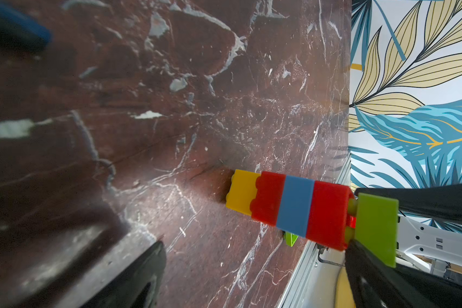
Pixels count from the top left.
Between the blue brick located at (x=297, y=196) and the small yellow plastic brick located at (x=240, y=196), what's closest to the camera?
The blue brick.
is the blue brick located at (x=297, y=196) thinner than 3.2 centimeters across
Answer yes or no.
Yes.
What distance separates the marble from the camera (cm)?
Roughly 12.6 centimeters.
